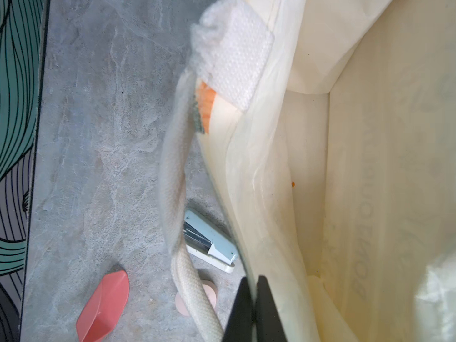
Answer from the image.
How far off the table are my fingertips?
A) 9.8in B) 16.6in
A

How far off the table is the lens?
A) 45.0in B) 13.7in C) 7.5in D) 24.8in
B

